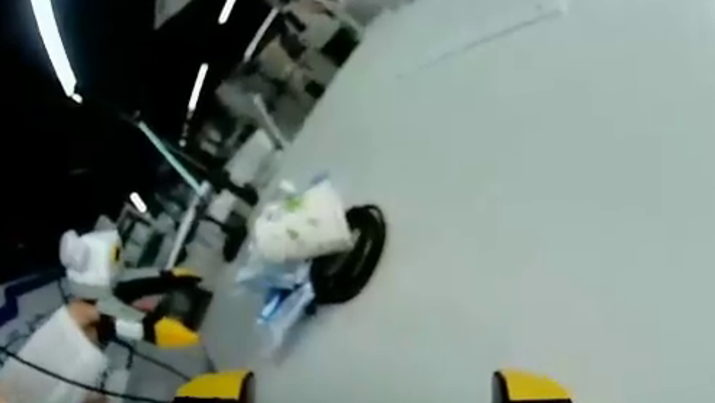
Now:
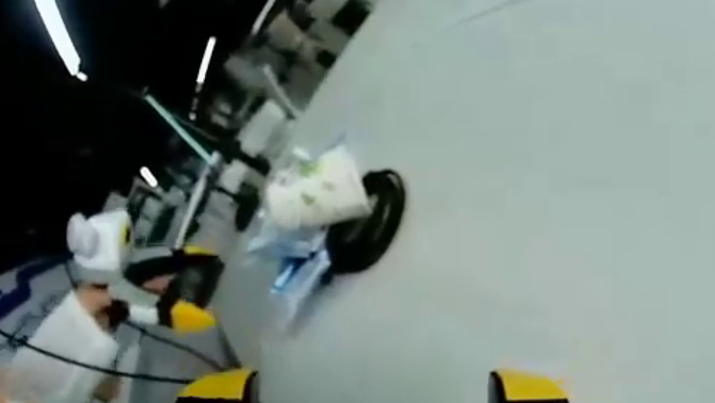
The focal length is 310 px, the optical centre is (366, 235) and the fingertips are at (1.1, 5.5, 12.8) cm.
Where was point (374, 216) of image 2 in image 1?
[355, 250]
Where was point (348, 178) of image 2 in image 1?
[331, 213]
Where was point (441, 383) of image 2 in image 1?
out of view
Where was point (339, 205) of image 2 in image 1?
[322, 240]
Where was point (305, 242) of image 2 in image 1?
[290, 274]
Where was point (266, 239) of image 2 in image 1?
[253, 271]
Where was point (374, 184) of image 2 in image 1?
[356, 218]
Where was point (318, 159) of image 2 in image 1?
[303, 194]
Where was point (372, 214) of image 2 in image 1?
[354, 248]
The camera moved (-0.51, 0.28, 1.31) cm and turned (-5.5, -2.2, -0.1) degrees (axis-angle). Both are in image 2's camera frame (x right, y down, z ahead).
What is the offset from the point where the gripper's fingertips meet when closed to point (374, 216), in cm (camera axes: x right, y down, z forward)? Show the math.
Match in image 1: (355, 250)
Lens distortion: small
With the camera's turn undone = (355, 250) rotated by (5.5, 2.2, 0.1) degrees = (367, 220)
Parallax in x = 367 - 374 = -7 px, too small to triangulate
Depth by eye ≈ 27.7 cm
Right of the camera = (x - centre x) * depth / focal length = (374 - 366) * 27.7 / 310 = 0.7 cm
Down from the camera = (y - centre y) * depth / focal length = (216 - 235) * 27.7 / 310 = -1.7 cm
From the fingertips = (right, down, depth) - fingertips = (0.7, -1.7, 27.7) - (1.1, 5.5, 12.8) = (-0.4, -7.2, 14.9) cm
Would closing now pinch that exact spot? no
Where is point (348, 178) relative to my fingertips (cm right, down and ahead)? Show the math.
Match in image 1: (331, 213)
Lens distortion: small
With the camera's turn undone = (331, 213) rotated by (5.5, 2.2, 0.1) degrees = (343, 183)
Parallax in x = 343 - 348 = -5 px, too small to triangulate
Depth by eye ≈ 25.8 cm
Right of the camera = (x - centre x) * depth / focal length = (348 - 366) * 25.8 / 310 = -1.5 cm
Down from the camera = (y - centre y) * depth / focal length = (178 - 235) * 25.8 / 310 = -4.7 cm
From the fingertips = (right, down, depth) - fingertips = (-1.5, -4.7, 25.8) - (1.1, 5.5, 12.8) = (-2.6, -10.2, 13.0) cm
Would closing now pinch that exact spot? no
